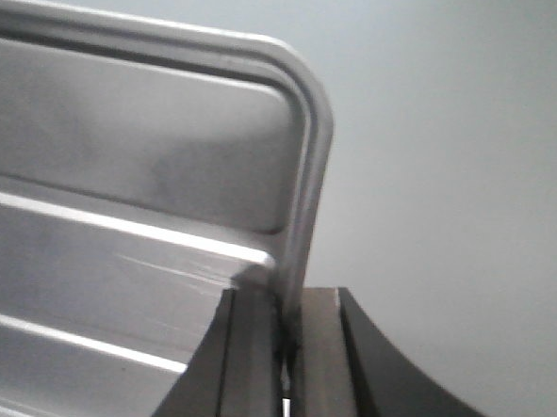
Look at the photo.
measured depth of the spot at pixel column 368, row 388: 7.4cm
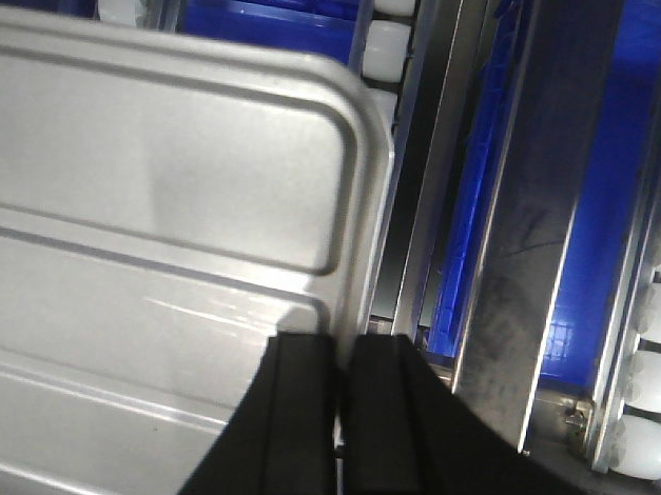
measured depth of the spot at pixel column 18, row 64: 12.0cm
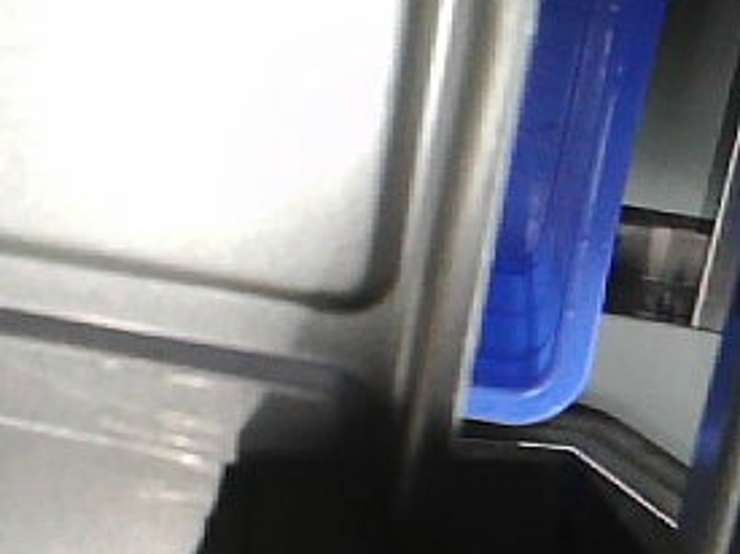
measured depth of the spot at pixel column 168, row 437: 11.8cm
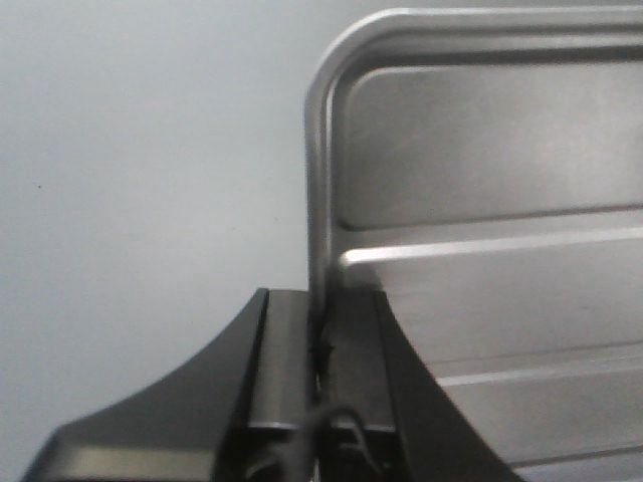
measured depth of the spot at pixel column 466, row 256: 12.3cm
